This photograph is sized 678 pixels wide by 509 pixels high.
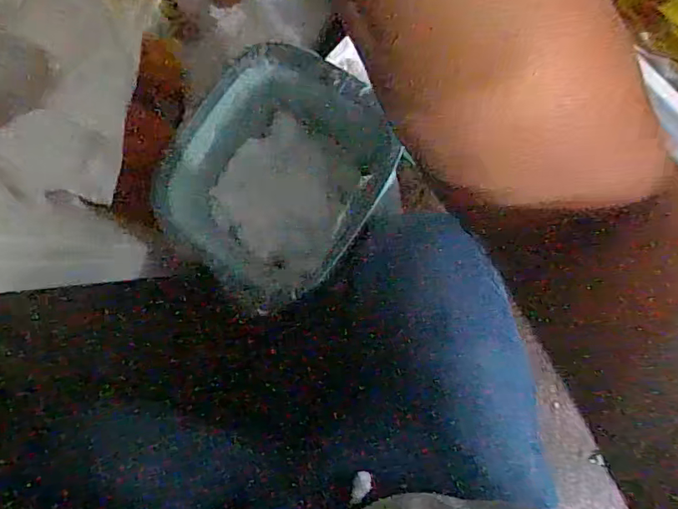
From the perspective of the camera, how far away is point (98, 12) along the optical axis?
49.9cm

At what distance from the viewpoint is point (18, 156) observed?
1.502 ft

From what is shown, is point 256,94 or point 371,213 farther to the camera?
point 256,94

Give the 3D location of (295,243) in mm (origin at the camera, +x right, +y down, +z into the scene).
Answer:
(-52, -13, 630)

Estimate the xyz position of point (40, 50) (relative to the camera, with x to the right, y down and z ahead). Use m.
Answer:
(-0.260, -0.177, 0.453)

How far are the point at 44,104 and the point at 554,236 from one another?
17.42 inches

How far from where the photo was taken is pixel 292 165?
2.034ft

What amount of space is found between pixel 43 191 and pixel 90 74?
120mm

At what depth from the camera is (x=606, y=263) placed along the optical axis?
0.277 metres

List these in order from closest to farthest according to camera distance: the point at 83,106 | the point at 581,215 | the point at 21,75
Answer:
1. the point at 581,215
2. the point at 21,75
3. the point at 83,106

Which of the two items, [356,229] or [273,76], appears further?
[273,76]

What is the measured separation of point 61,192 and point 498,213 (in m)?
0.396

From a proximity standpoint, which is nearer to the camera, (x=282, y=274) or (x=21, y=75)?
(x=21, y=75)

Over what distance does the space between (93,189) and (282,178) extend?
0.689 feet

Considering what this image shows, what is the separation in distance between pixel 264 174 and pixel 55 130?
0.229 meters

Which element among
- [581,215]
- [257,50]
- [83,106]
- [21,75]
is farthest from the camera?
[257,50]

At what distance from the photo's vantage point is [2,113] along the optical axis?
44.0cm

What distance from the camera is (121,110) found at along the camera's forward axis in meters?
0.516

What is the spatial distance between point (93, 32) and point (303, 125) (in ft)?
0.752

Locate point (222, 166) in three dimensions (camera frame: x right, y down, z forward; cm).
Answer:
(-14.2, -10.7, 63.4)

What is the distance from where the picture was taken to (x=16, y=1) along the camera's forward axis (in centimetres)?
44.6

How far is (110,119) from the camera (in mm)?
509

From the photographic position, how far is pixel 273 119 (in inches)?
24.10
